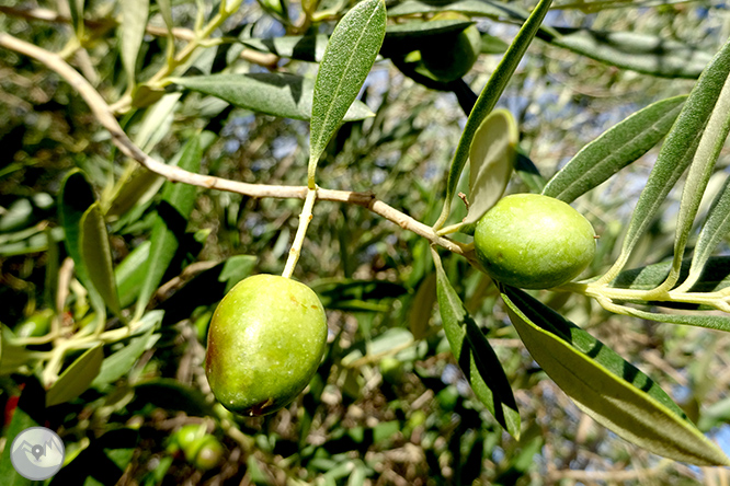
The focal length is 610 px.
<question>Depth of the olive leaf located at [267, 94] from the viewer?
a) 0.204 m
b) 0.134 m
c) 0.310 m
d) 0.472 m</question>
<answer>b)</answer>
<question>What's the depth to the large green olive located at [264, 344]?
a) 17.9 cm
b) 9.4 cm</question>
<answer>b)</answer>
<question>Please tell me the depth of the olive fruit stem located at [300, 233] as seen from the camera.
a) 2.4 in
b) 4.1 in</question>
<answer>b)</answer>
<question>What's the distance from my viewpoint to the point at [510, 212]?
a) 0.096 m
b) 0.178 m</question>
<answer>a)</answer>
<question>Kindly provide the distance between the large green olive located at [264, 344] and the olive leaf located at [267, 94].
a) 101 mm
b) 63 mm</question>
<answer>b)</answer>
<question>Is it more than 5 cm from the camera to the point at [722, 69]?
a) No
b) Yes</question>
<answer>b)</answer>
